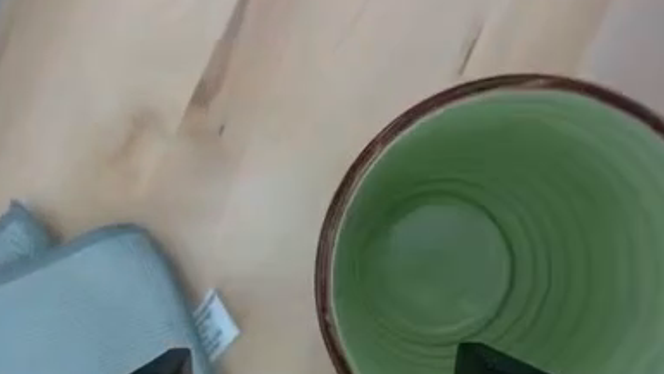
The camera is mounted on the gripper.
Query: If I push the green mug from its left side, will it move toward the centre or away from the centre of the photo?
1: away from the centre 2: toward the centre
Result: 1
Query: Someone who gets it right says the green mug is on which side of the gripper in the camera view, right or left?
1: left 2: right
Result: 2
